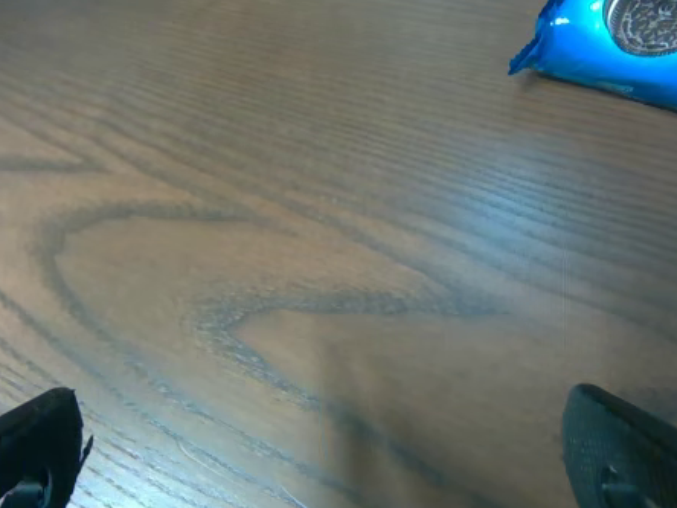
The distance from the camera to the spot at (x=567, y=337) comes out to eighteen centimetres.
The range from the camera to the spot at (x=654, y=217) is twenty centimetres.
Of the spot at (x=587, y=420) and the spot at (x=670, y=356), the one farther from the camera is the spot at (x=670, y=356).
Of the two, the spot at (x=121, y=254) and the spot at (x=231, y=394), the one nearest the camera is the spot at (x=231, y=394).
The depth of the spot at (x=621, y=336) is eighteen centimetres.
